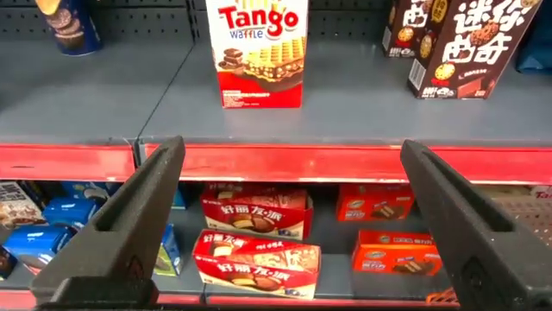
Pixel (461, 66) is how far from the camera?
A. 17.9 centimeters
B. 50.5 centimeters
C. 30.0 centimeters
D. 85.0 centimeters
C. 30.0 centimeters
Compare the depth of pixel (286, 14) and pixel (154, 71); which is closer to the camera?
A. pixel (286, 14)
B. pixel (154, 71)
A. pixel (286, 14)
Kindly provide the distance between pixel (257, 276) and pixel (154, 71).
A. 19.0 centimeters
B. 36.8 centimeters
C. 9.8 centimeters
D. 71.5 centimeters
B. 36.8 centimeters
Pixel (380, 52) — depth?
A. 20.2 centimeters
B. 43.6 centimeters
B. 43.6 centimeters
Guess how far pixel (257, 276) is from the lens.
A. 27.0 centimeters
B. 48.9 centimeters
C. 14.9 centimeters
B. 48.9 centimeters
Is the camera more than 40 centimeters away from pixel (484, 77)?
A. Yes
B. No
B. No
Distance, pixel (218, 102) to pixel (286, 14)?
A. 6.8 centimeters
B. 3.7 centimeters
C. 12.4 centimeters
C. 12.4 centimeters
